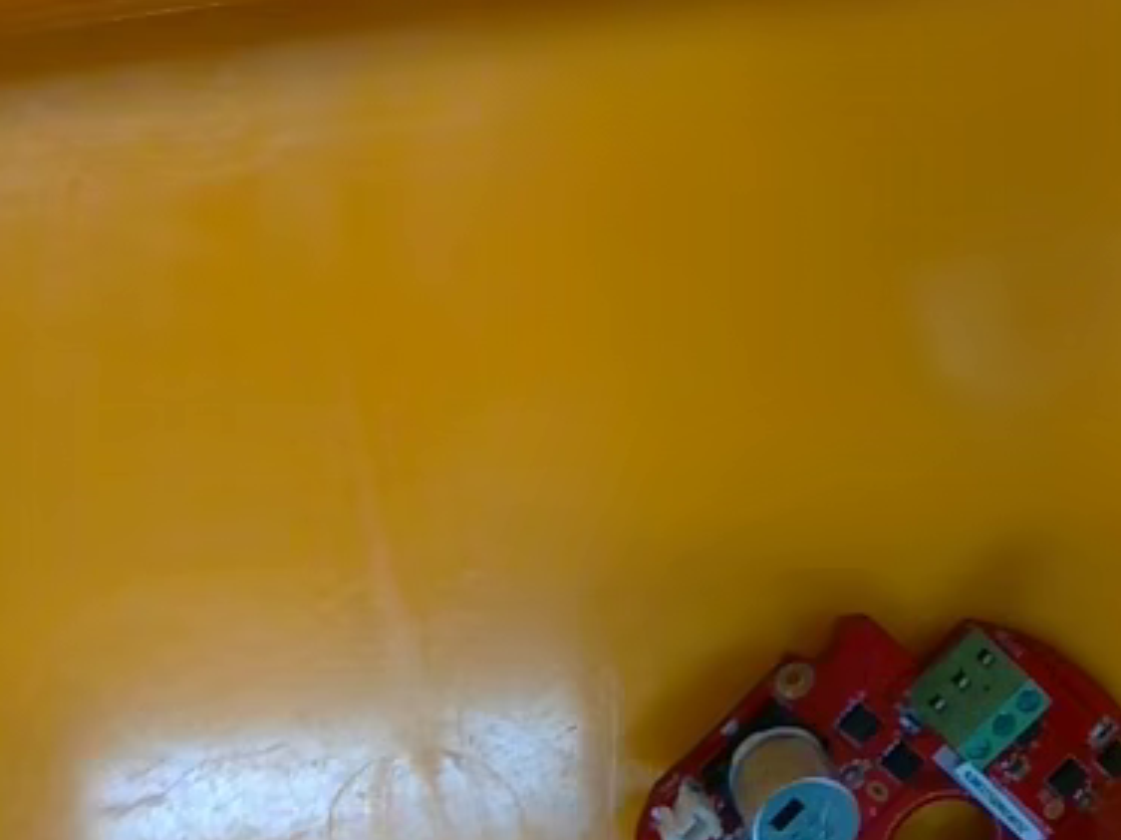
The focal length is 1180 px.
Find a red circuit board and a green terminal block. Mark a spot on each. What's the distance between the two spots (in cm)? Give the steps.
Red circuit board: at (1056, 790), depth ≈ 18.7 cm
Green terminal block: at (976, 698), depth ≈ 17.3 cm
Offset in the image plane ≈ 2.6 cm
Depth offset = 18.7 - 17.3 = 1.4 cm
Distance = sqrt(offset in the image plane^2 + depth offset^2) = sqrt(2.6^2 + 1.4^2) = 3.0 cm
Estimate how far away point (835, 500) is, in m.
0.18
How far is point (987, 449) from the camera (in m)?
0.17
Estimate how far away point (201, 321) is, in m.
0.16
